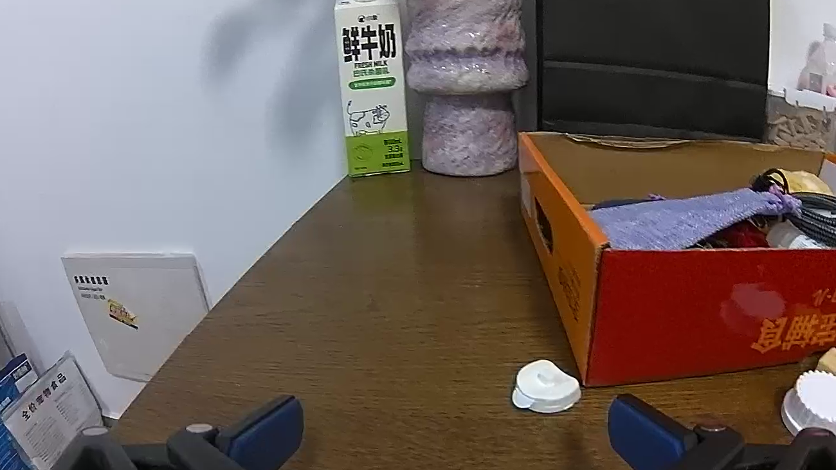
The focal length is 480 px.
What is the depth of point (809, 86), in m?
0.48
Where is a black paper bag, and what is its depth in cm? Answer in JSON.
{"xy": [651, 11], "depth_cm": 41.8}
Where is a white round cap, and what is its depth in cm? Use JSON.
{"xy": [544, 388], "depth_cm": 20.8}
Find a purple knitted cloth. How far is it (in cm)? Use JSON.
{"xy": [669, 223], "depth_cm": 26.2}
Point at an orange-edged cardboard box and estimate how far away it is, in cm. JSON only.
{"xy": [644, 316], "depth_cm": 19.7}
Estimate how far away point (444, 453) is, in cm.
19.0
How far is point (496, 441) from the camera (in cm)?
19.5
